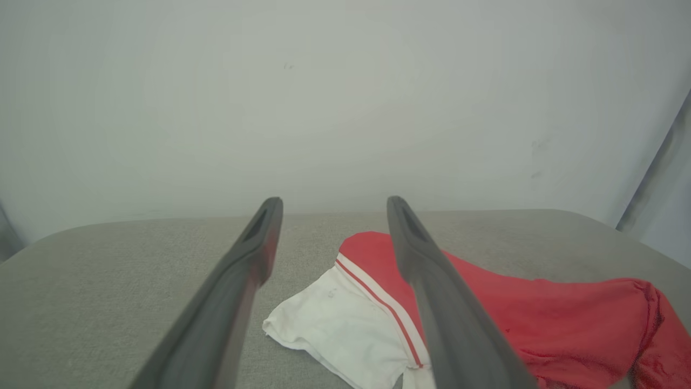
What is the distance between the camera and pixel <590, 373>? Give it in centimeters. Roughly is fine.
21 centimeters.
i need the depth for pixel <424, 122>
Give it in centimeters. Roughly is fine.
66 centimeters.
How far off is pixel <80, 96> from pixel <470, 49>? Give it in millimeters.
830 millimeters.
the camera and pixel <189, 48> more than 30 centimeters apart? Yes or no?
Yes.
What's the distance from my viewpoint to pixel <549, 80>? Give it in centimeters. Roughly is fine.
68 centimeters.
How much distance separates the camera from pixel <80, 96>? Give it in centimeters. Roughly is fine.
49 centimeters.
